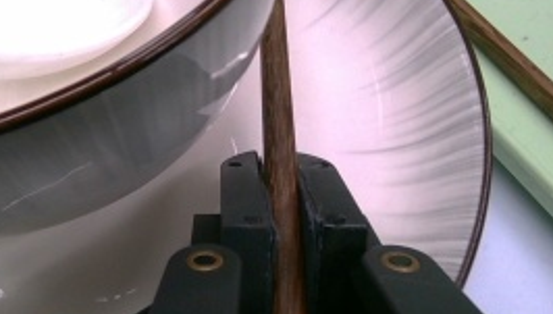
<question>What depth would a depth sensor at the camera report for the spot at pixel (x=522, y=290)?
(A) 24.6 cm
(B) 49.1 cm
(C) 12.3 cm</question>
<answer>(C)</answer>
<question>What depth would a depth sensor at the camera report for the spot at pixel (x=502, y=30)?
(A) 34.6 cm
(B) 7.7 cm
(C) 73.4 cm
(D) 16.3 cm</question>
<answer>(D)</answer>
<question>What depth would a depth sensor at the camera report for the spot at pixel (x=331, y=250)?
(A) 12.6 cm
(B) 7.6 cm</question>
<answer>(B)</answer>
<question>What depth would a depth sensor at the camera report for the spot at pixel (x=294, y=238)?
(A) 5.2 cm
(B) 8.5 cm</question>
<answer>(B)</answer>
<question>What depth would a depth sensor at the camera report for the spot at pixel (x=352, y=161)?
(A) 8.8 cm
(B) 6.2 cm
(C) 12.3 cm
(D) 4.5 cm</question>
<answer>(C)</answer>
<question>What depth would a depth sensor at the camera report for the spot at pixel (x=487, y=13)?
(A) 16.6 cm
(B) 9.3 cm</question>
<answer>(A)</answer>
